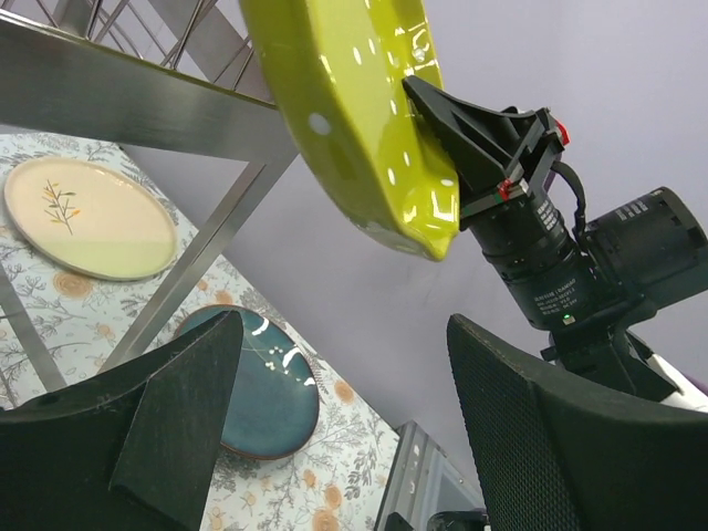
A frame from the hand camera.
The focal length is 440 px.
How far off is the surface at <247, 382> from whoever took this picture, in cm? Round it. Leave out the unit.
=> 56
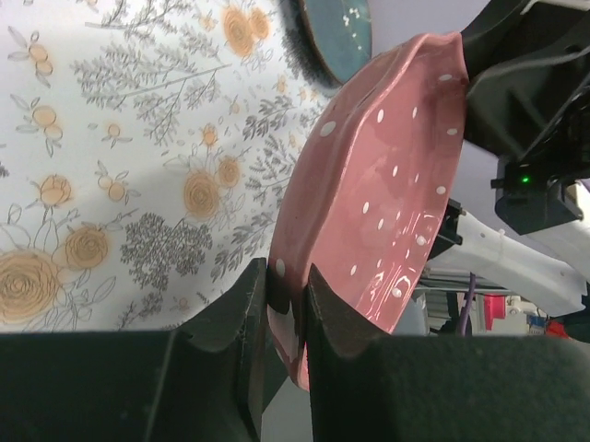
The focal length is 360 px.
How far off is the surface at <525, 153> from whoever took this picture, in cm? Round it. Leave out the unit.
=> 23
